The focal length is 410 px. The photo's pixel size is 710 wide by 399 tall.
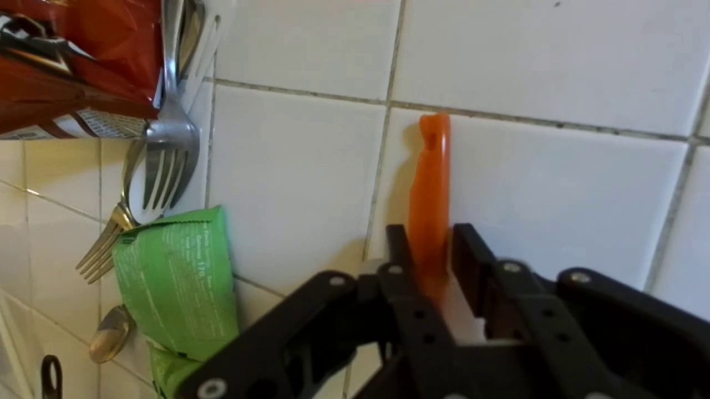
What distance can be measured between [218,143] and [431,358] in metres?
0.204

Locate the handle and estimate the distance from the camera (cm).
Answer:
(430, 183), 16.7 cm

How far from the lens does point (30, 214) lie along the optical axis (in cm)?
37.7

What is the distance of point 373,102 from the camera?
192 mm

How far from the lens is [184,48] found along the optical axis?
244 mm

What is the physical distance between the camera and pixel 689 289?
0.140 m

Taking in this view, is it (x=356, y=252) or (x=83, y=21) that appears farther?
(x=83, y=21)

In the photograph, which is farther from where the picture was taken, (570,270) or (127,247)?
(127,247)

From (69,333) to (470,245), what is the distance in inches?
15.20

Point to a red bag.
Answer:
(84,66)

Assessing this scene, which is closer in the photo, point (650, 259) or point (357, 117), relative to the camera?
point (650, 259)

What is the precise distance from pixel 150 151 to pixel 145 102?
0.109 ft

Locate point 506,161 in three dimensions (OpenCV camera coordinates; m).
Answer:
(0.060, -0.017, 0.165)

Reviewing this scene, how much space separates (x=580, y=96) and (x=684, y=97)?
3.0cm

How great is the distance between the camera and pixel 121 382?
33.3 centimetres

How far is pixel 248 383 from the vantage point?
83 mm

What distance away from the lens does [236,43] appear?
0.230 metres

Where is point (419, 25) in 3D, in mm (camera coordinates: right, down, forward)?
(27, -77, 177)

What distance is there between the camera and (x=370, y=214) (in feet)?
0.655
